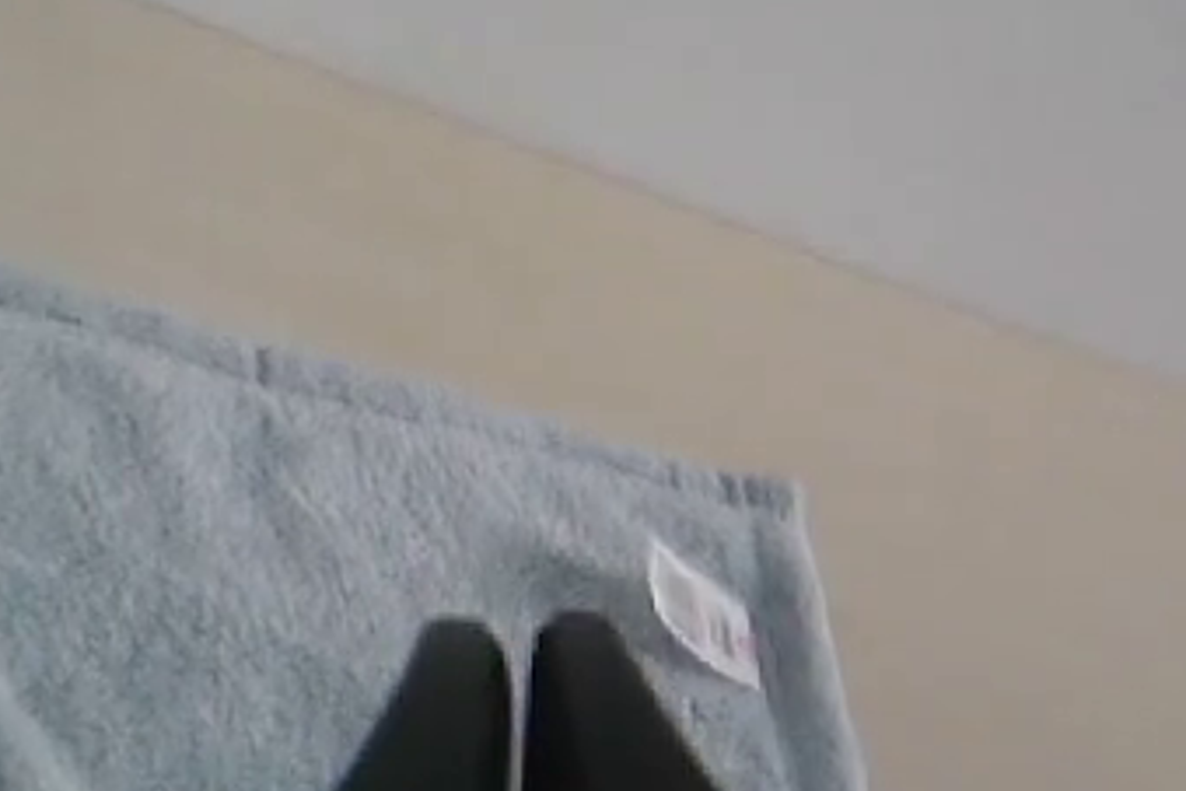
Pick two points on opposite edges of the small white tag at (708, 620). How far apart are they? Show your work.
Actual size ≈ 4.7 cm
Edge pixels: (649, 561), (760, 673)
Size in the image = sqrt((760 - 649)^2 + (673 - 561)^2) = 158 px
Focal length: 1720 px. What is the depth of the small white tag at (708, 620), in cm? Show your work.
Distance = focal length * actual size / size in the image = 1720 * 4.7 / 158 = 51.2 cm
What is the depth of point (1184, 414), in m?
0.74
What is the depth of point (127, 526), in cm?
45.4
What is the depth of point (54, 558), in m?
0.43
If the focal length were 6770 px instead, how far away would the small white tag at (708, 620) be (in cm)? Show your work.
Distance = focal length * actual size / size in the image = 6770 * 4.7 / 158 = 201.4 cm
